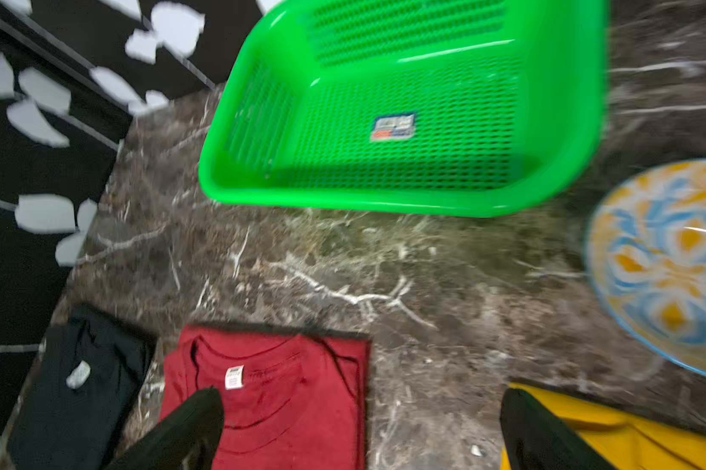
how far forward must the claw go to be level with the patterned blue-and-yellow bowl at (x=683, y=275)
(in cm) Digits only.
10.4
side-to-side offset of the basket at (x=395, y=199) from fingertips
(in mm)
right by 28
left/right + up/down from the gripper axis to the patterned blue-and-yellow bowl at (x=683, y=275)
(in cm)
right by 22.4; down by 2.3
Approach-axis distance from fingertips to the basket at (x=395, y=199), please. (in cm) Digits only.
14.6
